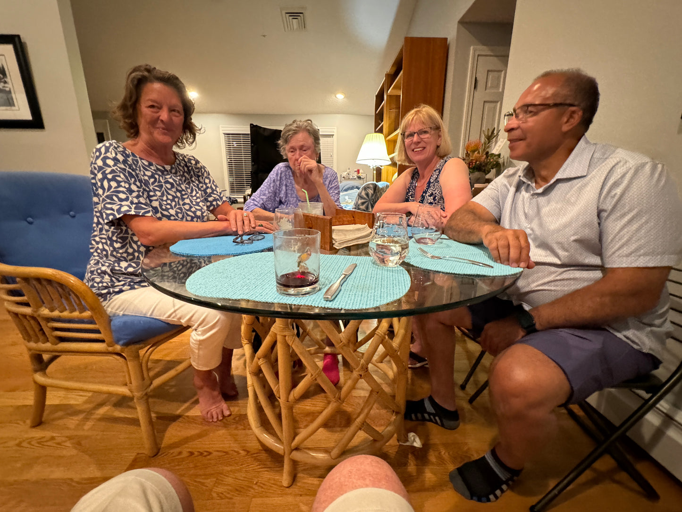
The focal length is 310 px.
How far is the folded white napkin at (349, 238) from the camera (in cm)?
110.7
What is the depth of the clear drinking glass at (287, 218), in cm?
110.6
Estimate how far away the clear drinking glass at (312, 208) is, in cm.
142.8
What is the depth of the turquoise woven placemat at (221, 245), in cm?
101.2
